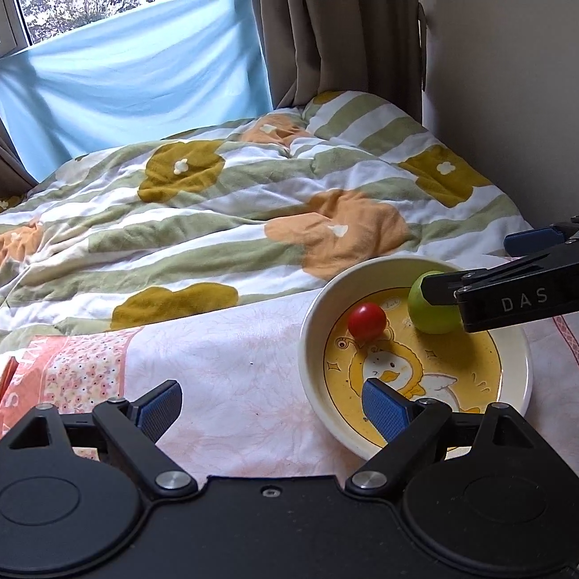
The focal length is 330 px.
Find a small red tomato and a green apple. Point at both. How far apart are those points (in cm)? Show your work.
Small red tomato: pixel (366, 320), depth ≈ 26.4 cm
Green apple: pixel (428, 318), depth ≈ 25.2 cm
Offset in the image plane ≈ 5.1 cm
Depth offset = 26.4 − 25.2 = 1.2 cm
Total distance = √(offset in the image plane² + depth offset²) = √(5.1² + 1.2²) = 5.2 cm
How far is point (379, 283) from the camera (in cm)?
30.0
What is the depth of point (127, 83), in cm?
101.4
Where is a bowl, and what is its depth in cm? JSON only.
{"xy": [453, 366], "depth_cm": 24.9}
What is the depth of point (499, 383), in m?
0.228
